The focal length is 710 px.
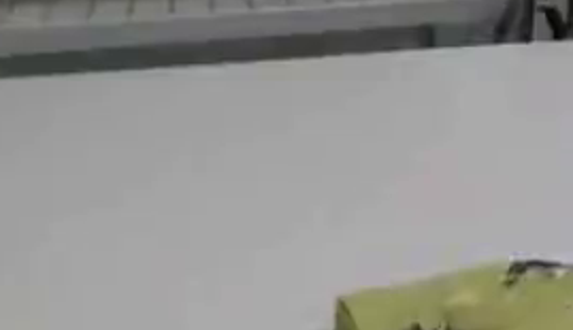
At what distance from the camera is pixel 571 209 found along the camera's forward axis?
0.352 meters

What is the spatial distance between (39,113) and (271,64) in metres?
0.186

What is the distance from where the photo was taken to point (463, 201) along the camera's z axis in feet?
1.215

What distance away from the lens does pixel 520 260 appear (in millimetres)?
307

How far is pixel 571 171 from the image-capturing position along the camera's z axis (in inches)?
15.46

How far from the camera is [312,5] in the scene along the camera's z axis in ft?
3.562

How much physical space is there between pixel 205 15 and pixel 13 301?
76.1cm

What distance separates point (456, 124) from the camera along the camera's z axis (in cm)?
46.7

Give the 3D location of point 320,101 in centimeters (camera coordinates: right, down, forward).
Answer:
(2.7, -4.7, 52.0)

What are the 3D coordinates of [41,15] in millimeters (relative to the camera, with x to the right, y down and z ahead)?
(-346, -214, 1076)

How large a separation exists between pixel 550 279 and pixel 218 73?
36.8 cm

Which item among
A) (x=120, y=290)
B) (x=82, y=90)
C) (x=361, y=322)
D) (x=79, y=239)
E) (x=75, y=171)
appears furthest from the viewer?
(x=82, y=90)

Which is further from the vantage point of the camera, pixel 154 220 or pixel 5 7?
pixel 5 7

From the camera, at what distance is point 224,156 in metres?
0.443

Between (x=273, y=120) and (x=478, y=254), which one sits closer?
(x=478, y=254)

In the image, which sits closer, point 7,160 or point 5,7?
point 7,160

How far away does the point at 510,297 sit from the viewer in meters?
0.284

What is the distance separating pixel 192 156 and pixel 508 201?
0.636ft

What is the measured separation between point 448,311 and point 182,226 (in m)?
0.150

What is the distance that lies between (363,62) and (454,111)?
134mm

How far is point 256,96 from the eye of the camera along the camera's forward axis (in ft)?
1.760

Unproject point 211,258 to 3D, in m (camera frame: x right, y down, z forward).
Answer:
(-0.033, 0.044, 0.337)

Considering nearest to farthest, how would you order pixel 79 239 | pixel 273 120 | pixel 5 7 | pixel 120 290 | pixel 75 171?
pixel 120 290 < pixel 79 239 < pixel 75 171 < pixel 273 120 < pixel 5 7
